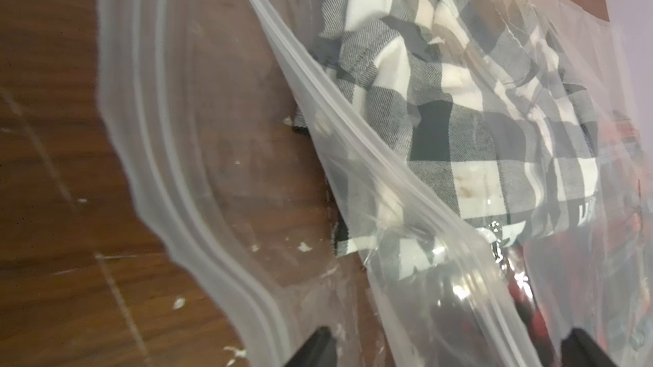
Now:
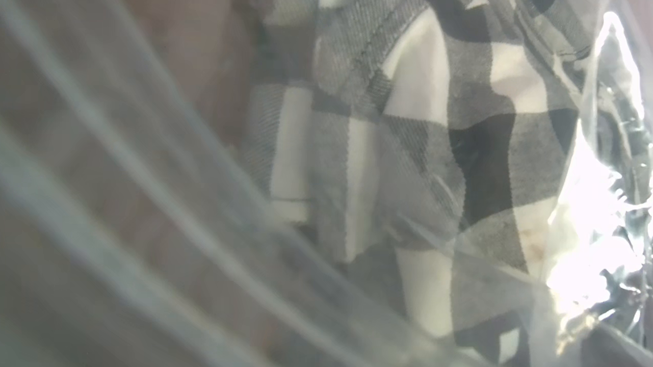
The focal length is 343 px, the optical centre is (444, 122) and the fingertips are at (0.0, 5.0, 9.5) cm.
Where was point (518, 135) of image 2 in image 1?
[456, 118]
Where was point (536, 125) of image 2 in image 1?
[471, 116]
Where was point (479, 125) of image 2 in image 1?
[427, 104]
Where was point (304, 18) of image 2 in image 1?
[337, 35]
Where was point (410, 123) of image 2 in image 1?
[384, 90]
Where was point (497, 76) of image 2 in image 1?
[446, 84]
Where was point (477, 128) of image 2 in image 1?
[424, 105]
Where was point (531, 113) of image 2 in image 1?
[467, 107]
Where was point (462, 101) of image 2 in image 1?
[420, 92]
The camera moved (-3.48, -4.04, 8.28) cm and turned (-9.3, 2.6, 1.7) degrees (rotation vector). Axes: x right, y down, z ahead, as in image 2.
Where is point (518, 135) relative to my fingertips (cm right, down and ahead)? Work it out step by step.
Same point in image 1: (456, 118)
Lens distortion: small
Corrected for the turn = (456, 118) rotated by (9.3, -2.6, -1.7) degrees = (440, 62)
Shift in x = 440 - 518 = -78 px
Pixels from centre = 440 - 444 = -4 px
Depth = (focal length * move right - pixels from centre * move ahead) / shift = (343 * (-3.48) - (-4) * 8.28) / (-78) = (-1193.64 - (-33.12)) / (-78) = -1160.52 / (-78) = 14.9 cm
Right of the camera = (x - centre x) * depth / focal length = (518 - 444) * 14.9 / 343 = 3.2 cm
Down from the camera = (y - centre y) * depth / focal length = (135 - 122) * 14.9 / 343 = 0.6 cm
Offset = (right, down, depth) - fingertips = (3.2, 0.6, 14.9) - (0.0, 5.0, 9.5) = (3.2, -4.4, 5.4) cm
Between the fingers? no
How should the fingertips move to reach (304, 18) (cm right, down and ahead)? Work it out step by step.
Same point in image 1: (337, 35)
Lens distortion: small, but non-square pixels can throw off triangulation
Estimated depth ≈ 10.3 cm
Right of the camera ≈ -4.2 cm
Down from the camera ≈ -2.9 cm
Offset = (right, down, depth) - fingertips = (-4.2, -2.9, 10.3) - (0.0, 5.0, 9.5) = (-4.2, -7.9, 0.8) cm
Between the fingers? no
